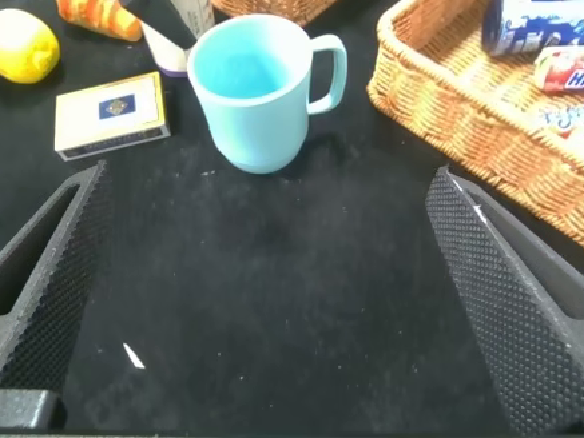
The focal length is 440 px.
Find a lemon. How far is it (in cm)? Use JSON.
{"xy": [16, 39], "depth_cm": 39.4}
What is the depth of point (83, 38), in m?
0.458
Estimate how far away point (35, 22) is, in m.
0.407
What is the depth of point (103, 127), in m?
0.372
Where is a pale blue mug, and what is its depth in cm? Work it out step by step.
Location: (250, 56)
Edges: (214, 138), (303, 29)
Size in pixels = √((303 - 214)² + (138 - 29)²) = 141 px
Real size ≈ 9.4 cm
Depth = focal length × real size / size in pixels = 440 × 9.4 / 141 = 29.3 cm
